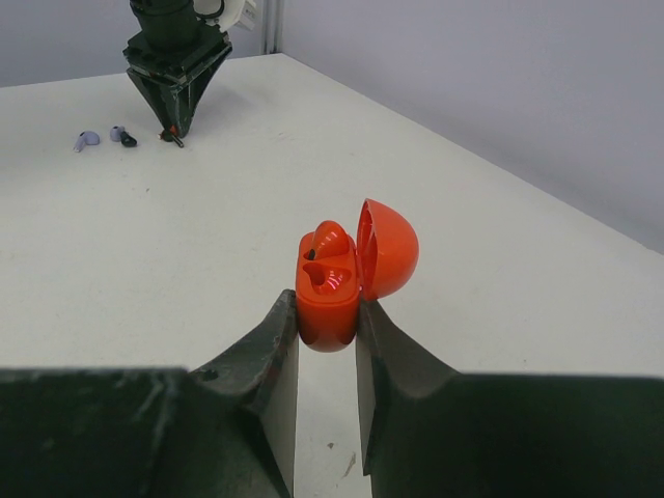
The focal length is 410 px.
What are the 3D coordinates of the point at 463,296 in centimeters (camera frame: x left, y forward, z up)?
(-12.0, 37.2, -4.1)

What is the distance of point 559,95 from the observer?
1.714 feet

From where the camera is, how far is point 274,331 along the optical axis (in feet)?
0.337

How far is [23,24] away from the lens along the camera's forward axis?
550 millimetres

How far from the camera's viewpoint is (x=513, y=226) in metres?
0.473

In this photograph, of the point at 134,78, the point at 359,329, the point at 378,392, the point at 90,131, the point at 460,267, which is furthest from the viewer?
the point at 90,131

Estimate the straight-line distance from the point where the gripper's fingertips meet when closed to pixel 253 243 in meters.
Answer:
0.239

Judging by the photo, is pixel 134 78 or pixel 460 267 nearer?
pixel 460 267

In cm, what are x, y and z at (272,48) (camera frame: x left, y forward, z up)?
(12.8, 83.7, 42.4)

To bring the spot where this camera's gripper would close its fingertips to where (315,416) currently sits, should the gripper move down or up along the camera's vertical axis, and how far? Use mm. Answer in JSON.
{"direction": "down", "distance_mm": 90}

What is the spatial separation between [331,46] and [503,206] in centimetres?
45.5

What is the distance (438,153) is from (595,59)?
212mm

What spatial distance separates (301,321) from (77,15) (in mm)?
694

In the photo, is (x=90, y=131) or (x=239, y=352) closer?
(x=239, y=352)

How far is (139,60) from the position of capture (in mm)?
415

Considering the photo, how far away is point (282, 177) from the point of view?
0.465m

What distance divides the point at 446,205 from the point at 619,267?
0.671 ft

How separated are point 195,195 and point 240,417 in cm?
39.4

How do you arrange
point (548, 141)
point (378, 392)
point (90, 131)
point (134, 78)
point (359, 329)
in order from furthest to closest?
point (548, 141)
point (90, 131)
point (134, 78)
point (359, 329)
point (378, 392)

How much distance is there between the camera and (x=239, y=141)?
1.669 feet

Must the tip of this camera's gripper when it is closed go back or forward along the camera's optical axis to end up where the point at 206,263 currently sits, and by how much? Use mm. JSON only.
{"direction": "forward", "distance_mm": 197}

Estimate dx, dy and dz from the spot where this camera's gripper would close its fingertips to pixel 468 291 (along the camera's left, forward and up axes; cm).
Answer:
(-12.8, 22.9, -1.9)

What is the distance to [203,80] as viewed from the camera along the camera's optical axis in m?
0.469

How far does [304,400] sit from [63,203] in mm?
290

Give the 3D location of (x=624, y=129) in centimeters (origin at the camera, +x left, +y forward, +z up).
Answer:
(-35.5, 48.8, 15.0)

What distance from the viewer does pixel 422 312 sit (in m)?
0.348

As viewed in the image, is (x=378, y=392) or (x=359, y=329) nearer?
(x=378, y=392)
